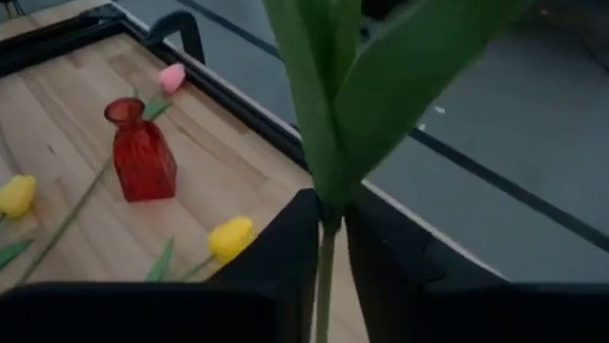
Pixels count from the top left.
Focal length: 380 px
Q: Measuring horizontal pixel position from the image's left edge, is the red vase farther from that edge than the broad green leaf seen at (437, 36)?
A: No
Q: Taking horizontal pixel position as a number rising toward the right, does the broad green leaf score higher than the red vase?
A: Yes
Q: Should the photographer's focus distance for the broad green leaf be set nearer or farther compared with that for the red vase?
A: Nearer
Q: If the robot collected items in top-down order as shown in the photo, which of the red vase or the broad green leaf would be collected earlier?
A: The broad green leaf
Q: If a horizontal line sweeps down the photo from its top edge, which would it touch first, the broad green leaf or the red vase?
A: The broad green leaf
